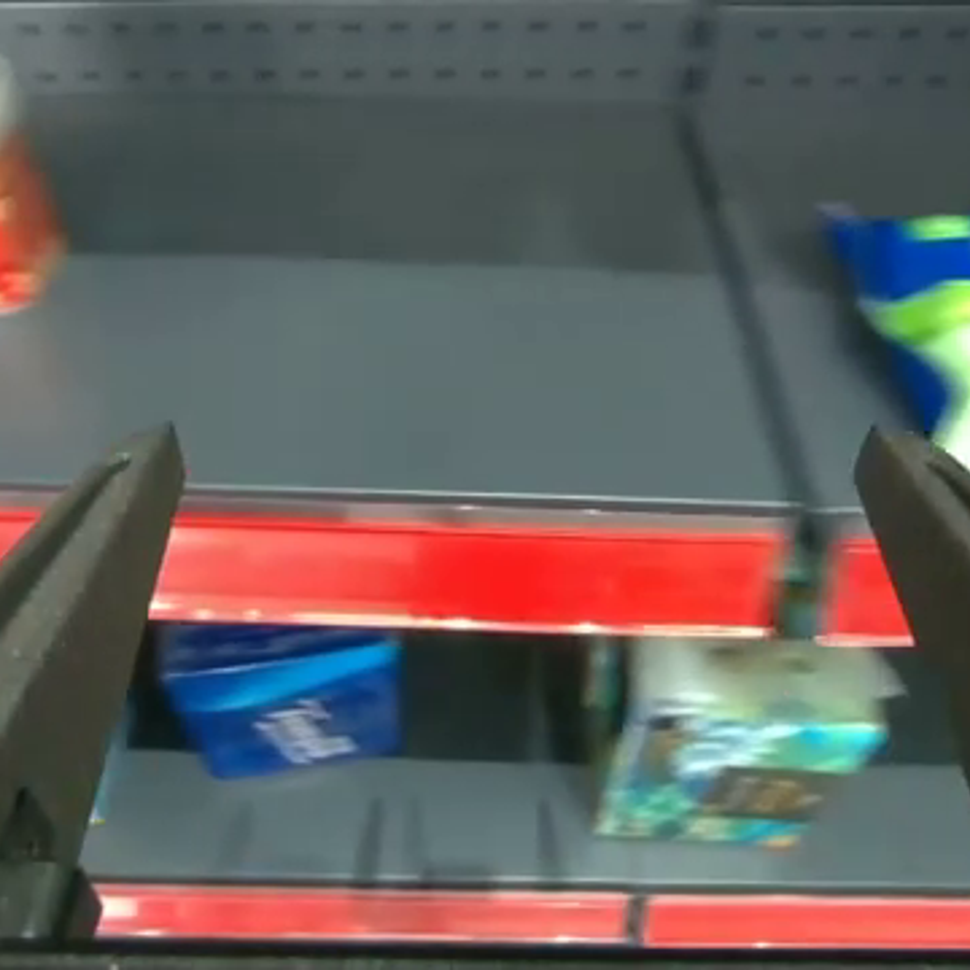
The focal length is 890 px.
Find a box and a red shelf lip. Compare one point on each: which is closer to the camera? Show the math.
Box: pixel (278, 688), depth: about 58.1 cm
Red shelf lip: pixel (621, 577), depth: about 30.3 cm
Compare the depths: 30.3 < 58.1
Answer: red shelf lip
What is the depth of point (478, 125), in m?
0.47
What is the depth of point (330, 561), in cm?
30.2
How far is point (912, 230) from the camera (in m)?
0.34
